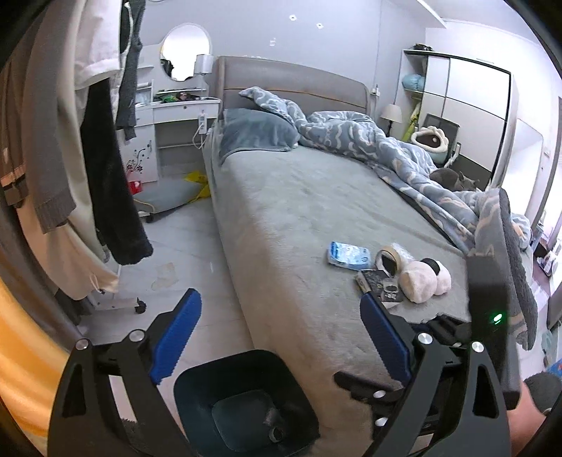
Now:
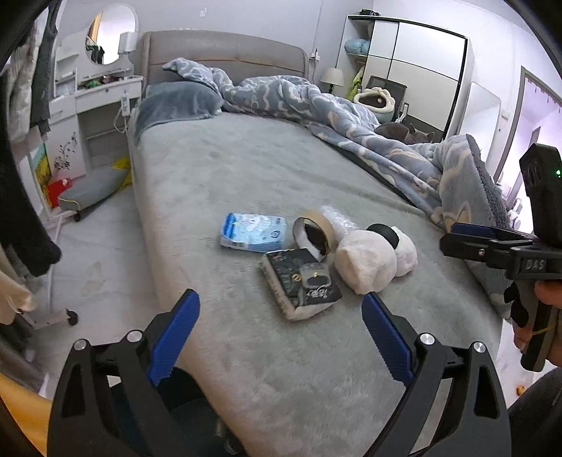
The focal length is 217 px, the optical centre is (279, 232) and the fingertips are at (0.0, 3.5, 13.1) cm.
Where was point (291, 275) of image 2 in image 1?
[376, 284]
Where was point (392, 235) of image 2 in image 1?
[436, 266]
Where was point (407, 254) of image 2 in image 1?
[444, 280]
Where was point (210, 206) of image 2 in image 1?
[314, 234]
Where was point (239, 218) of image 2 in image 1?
[340, 246]
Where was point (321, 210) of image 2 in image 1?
[392, 245]
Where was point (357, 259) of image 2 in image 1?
[414, 278]
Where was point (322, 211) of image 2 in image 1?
[393, 246]
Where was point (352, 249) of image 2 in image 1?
[411, 272]
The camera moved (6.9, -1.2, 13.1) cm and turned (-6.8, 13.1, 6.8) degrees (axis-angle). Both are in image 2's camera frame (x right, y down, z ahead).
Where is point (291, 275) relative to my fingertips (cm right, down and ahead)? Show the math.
Match in image 1: (376, 284)
Lens distortion: too large to triangulate
Depth ≈ 19.3 cm
Right of the camera ≈ 1.2 cm
Down from the camera ≈ 3.9 cm
Offset = (right, down, depth) - fingertips = (1.2, 3.9, 19.3) - (0.0, 3.5, 13.1) = (1.2, 0.4, 6.2) cm
Between the fingers? no
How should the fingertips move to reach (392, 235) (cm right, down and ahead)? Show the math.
Match in image 1: (436, 266)
Lens distortion: too large to triangulate
Depth ≈ 23.1 cm
Right of the camera ≈ 13.5 cm
Down from the camera ≈ 0.3 cm
Offset = (right, down, depth) - fingertips = (13.5, 0.3, 23.1) - (0.0, 3.5, 13.1) = (13.5, -3.2, 10.0) cm
Between the fingers? no
